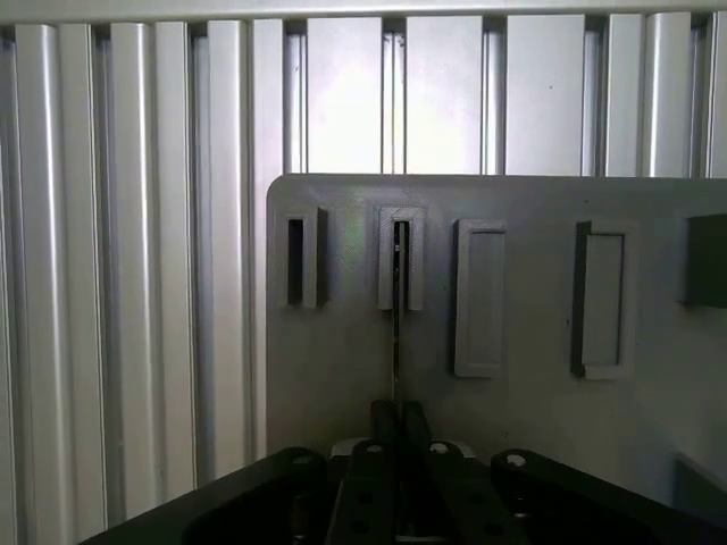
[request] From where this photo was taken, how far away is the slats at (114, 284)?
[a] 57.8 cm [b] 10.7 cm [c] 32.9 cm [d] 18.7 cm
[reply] [d] 18.7 cm
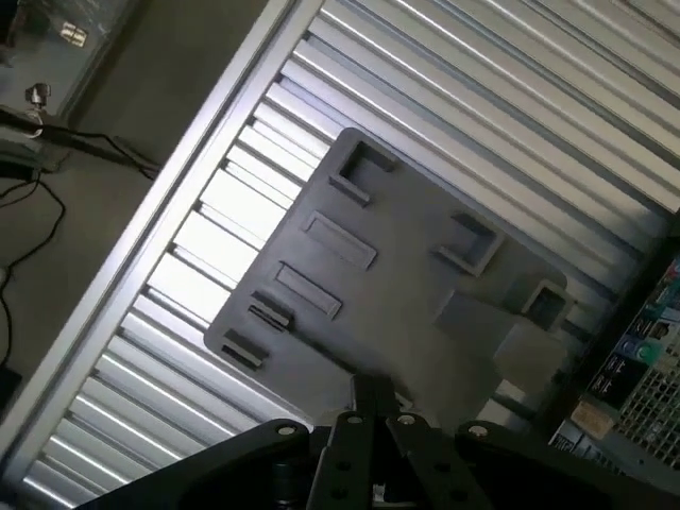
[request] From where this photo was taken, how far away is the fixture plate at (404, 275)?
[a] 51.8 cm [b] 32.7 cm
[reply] [b] 32.7 cm
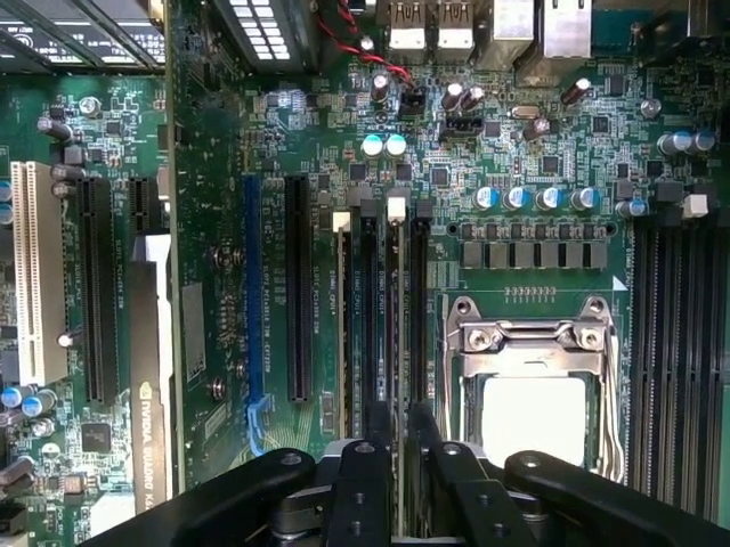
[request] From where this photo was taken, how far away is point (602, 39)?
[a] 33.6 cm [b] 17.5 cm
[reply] [b] 17.5 cm
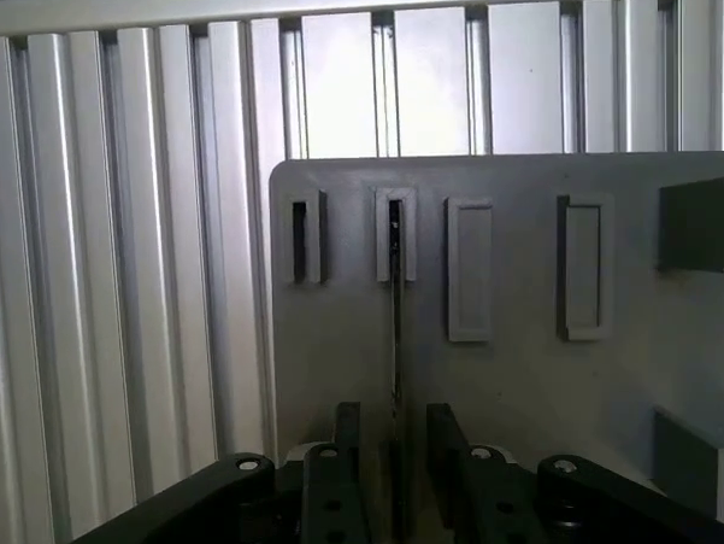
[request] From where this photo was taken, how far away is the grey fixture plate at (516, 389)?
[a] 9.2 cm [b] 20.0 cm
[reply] [b] 20.0 cm
